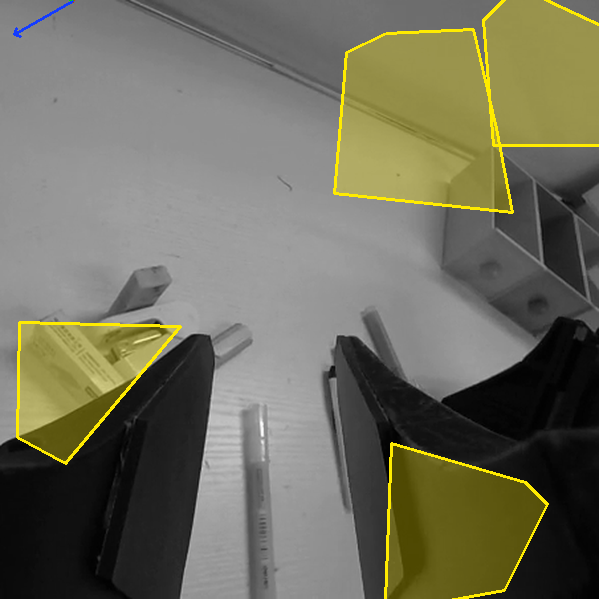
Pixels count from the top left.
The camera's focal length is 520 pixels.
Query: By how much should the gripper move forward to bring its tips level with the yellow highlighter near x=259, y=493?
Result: 0.8 inches
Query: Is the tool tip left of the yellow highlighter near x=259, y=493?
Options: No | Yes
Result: No
